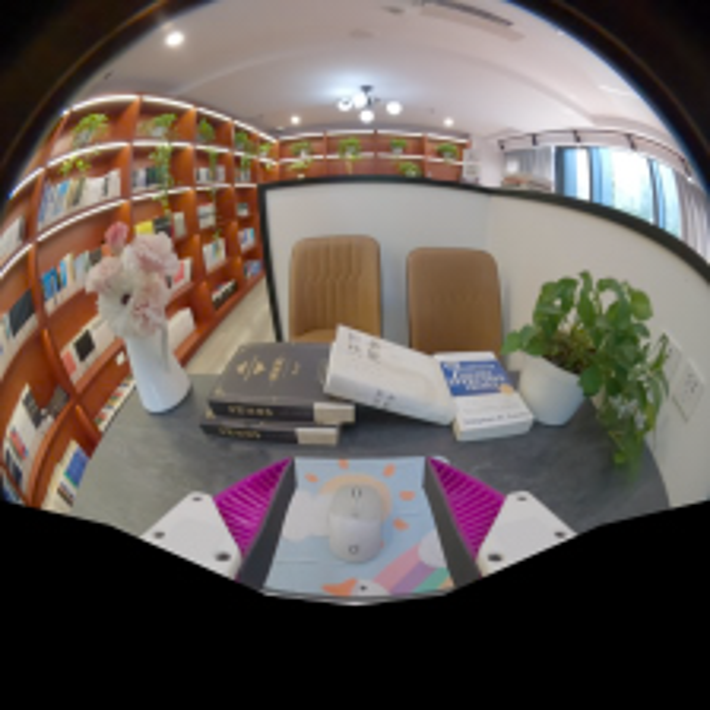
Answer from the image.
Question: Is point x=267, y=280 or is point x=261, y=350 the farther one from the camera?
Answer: point x=267, y=280

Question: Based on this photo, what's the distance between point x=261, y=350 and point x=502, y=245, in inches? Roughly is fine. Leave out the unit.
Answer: 45

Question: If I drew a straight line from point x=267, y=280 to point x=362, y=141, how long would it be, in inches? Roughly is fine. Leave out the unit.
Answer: 146

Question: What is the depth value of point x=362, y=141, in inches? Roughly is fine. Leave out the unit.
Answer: 136

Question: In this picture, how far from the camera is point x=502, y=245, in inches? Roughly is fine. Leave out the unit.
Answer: 42

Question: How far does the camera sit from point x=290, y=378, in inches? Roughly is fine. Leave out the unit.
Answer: 17

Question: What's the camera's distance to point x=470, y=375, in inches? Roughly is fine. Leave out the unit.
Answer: 19

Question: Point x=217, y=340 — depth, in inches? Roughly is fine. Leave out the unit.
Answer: 91

